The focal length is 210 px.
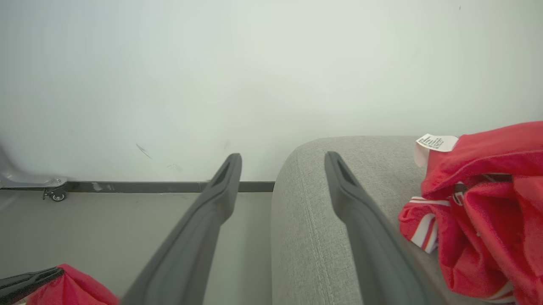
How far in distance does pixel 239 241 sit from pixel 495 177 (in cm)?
59.9

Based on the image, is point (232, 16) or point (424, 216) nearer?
point (424, 216)

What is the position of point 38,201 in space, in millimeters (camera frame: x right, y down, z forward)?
(-858, 119, 735)

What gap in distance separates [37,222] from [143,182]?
345 millimetres

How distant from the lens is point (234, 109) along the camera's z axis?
0.631 meters

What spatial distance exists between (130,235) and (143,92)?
1.423 ft

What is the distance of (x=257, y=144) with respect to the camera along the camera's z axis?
2.292 ft

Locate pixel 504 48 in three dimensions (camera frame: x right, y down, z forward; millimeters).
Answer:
(621, -320, 523)

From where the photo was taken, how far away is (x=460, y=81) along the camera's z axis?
0.578 metres

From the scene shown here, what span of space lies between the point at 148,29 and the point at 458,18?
768mm

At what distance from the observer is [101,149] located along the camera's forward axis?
2.285ft

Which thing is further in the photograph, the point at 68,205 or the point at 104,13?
the point at 68,205

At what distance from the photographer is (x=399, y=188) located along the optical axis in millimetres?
257

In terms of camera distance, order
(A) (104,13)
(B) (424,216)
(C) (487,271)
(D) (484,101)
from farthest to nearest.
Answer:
(D) (484,101) > (A) (104,13) > (B) (424,216) > (C) (487,271)

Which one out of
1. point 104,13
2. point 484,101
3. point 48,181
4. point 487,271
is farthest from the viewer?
point 48,181

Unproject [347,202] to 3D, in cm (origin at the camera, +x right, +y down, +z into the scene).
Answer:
(3.0, 1.4, 8.4)

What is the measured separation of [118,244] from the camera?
0.616 meters

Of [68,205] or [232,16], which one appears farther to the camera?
[68,205]

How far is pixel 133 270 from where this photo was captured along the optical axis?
1.818 ft

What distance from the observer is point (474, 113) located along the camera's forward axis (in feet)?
2.084

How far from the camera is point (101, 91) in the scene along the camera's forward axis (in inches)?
23.38

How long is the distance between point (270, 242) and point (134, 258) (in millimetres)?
386

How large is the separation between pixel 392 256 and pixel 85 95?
82.8 centimetres
